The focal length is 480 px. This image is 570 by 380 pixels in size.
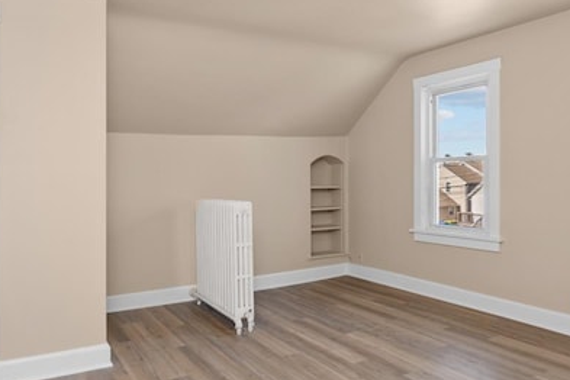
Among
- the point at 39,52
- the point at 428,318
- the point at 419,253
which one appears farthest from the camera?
the point at 419,253

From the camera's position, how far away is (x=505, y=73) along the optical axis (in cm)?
403

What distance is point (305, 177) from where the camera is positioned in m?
5.64

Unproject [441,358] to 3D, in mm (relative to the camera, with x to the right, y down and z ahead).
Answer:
(1033, 1118, 3133)

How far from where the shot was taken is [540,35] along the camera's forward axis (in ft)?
12.4

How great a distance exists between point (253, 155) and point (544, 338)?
3218 millimetres

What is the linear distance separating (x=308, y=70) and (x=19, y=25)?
97.3 inches

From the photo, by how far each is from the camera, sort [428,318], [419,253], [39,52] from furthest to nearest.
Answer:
[419,253], [428,318], [39,52]

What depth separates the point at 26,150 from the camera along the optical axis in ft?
9.37

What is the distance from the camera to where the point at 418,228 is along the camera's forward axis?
15.9ft

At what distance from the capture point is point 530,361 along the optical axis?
121 inches

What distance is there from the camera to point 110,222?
4.38 meters

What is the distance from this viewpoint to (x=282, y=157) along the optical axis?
5475mm

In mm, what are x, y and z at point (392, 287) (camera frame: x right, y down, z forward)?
(1153, 1057, 5132)

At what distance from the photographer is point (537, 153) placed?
3.81m

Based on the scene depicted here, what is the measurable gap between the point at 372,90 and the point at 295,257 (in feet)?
6.72

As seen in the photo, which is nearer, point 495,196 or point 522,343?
point 522,343

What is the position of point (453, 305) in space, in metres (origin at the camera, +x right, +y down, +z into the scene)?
(1.55, 1.07, 4.41)

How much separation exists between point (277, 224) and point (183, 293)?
4.39 feet

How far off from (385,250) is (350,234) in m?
0.64

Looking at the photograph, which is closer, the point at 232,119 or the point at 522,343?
the point at 522,343

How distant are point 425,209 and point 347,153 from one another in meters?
1.42

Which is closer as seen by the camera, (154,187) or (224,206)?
(224,206)
